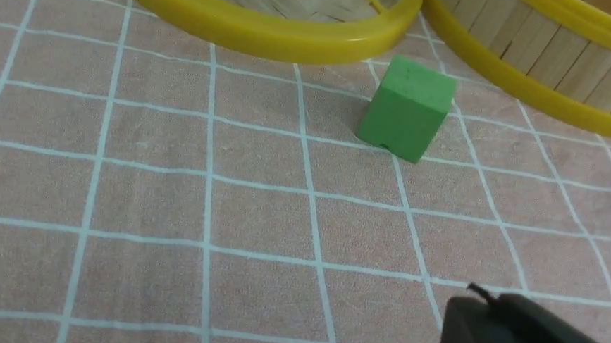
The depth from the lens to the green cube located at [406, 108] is 312 mm.
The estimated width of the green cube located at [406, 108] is 36 mm.
